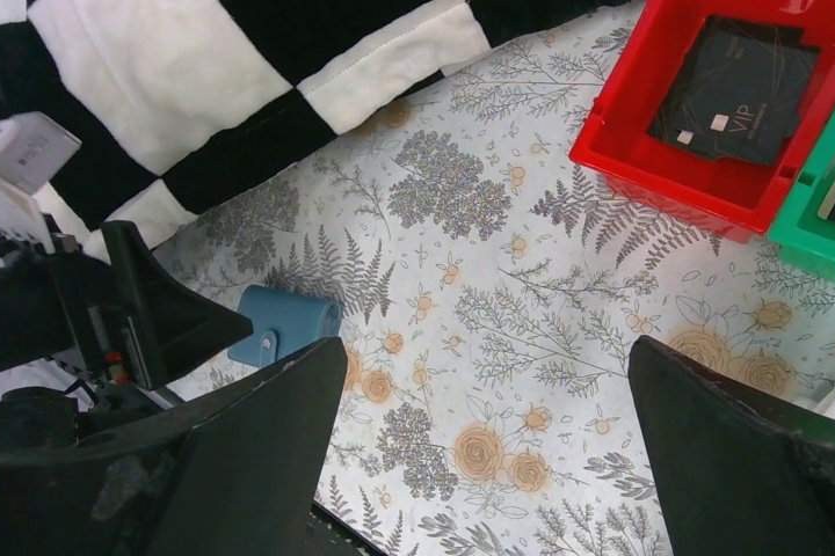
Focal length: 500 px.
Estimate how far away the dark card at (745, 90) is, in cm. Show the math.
True span ≈ 8.0 cm
Edges: (682, 65), (795, 111)
Apparent span = √((795 - 682)² + (111 - 65)²) = 122 px
Distance from the camera = focal length · true span / apparent span = 500 · 8.0 / 122 = 32.8 cm
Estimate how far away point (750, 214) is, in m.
0.260
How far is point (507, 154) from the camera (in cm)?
41.4
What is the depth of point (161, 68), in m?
0.363
